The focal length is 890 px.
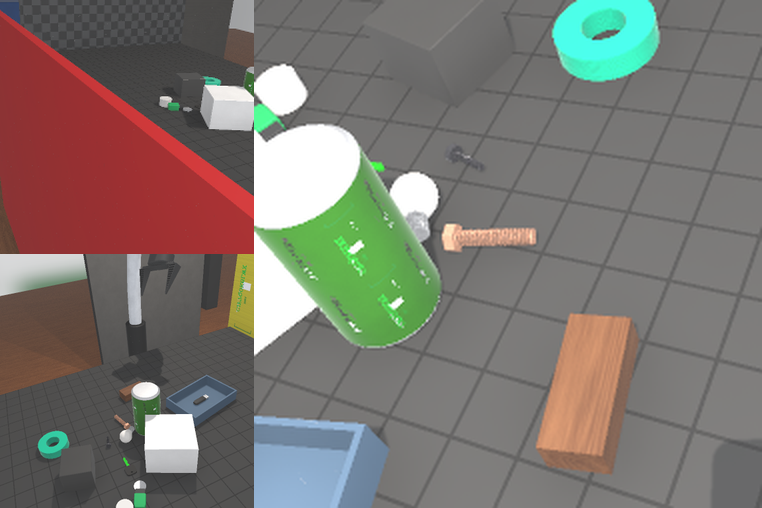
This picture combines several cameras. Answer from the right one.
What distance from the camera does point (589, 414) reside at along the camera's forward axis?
0.425 m

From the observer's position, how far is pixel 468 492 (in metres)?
0.447

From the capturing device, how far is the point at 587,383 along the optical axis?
435 mm

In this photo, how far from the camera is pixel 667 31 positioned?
0.602 m

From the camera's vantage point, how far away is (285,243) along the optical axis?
43.4 cm

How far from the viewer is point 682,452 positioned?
42.5 centimetres

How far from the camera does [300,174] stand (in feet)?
1.428

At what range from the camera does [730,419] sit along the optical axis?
427mm

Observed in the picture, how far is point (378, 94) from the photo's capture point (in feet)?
2.134
